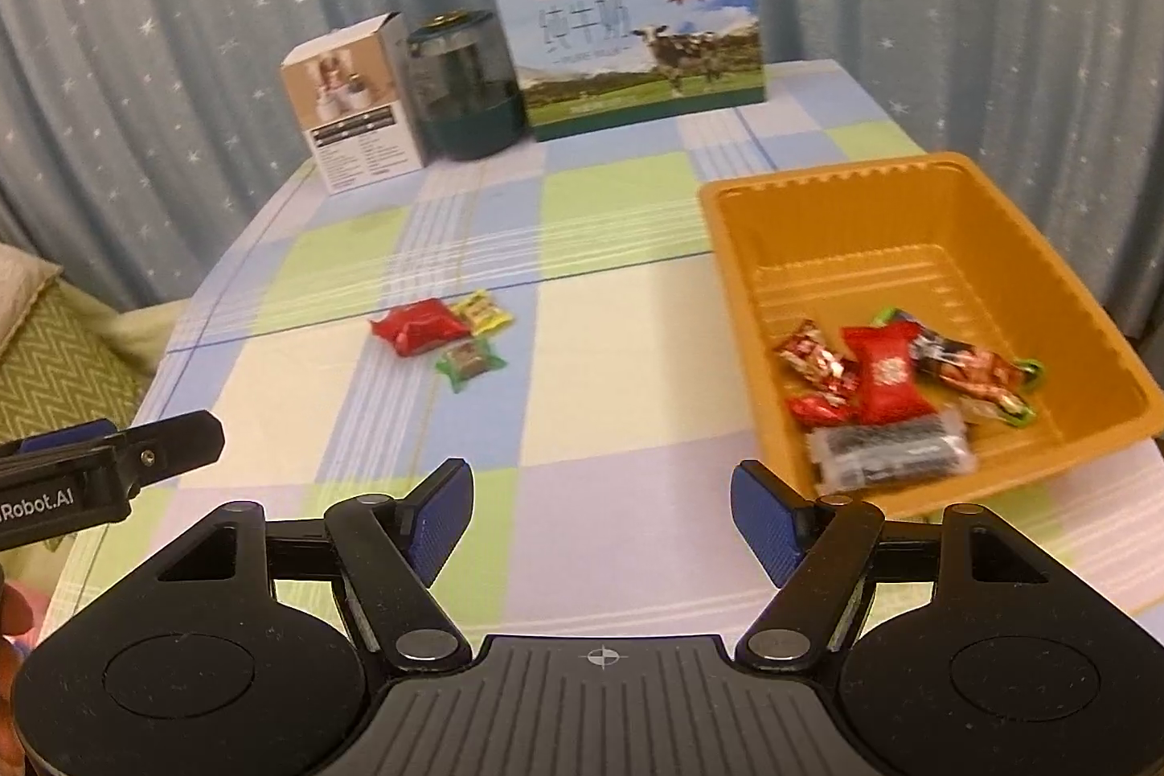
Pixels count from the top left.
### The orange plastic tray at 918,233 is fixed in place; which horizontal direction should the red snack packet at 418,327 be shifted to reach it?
right

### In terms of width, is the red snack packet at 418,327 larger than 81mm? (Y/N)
N

